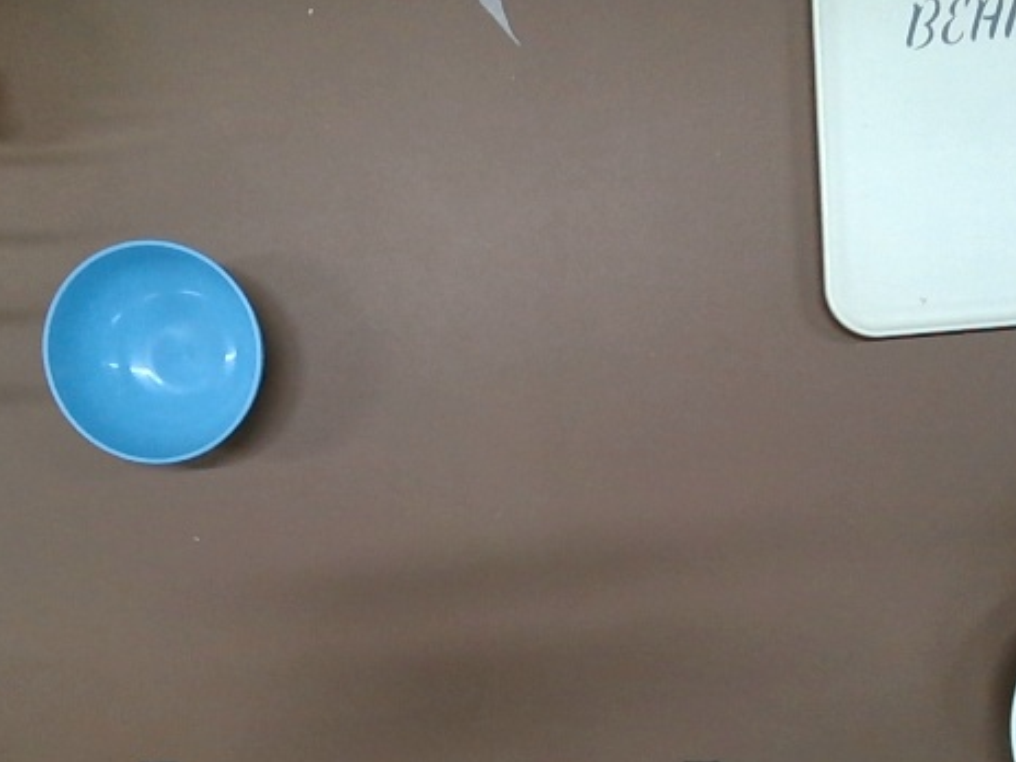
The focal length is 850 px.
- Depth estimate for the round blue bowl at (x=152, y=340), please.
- The distance from the camera to the round blue bowl at (x=152, y=340) is 0.547 m.
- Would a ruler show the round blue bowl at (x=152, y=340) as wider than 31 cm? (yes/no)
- no
